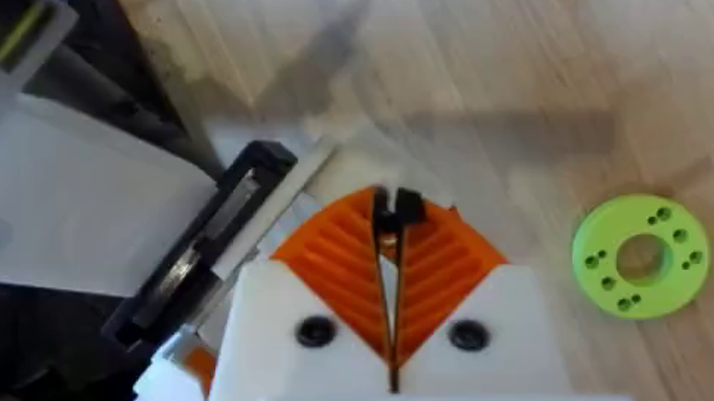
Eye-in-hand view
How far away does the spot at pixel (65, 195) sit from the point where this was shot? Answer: about 153 millimetres
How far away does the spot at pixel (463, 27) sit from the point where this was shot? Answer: about 381 millimetres
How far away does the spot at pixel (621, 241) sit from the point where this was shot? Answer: about 360 millimetres
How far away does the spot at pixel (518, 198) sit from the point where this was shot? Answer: about 388 millimetres
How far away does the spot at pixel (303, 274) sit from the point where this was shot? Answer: about 164 millimetres
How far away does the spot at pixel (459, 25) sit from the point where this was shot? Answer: about 382 millimetres
